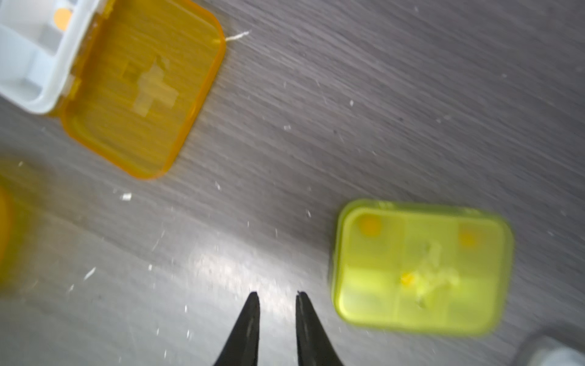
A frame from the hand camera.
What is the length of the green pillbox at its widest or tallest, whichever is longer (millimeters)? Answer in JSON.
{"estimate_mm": 113}
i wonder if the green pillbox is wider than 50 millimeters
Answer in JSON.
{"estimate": true}
